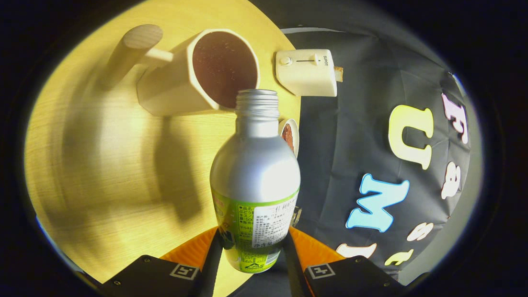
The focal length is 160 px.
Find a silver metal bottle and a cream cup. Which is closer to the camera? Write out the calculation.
Silver metal bottle: pixel (255, 170), depth ≈ 8.2 cm
Cream cup: pixel (203, 74), depth ≈ 17.2 cm
Comparison: 8.2 < 17.2
Answer: silver metal bottle
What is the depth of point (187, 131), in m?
0.218
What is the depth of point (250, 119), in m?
0.083
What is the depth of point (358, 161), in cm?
59.1
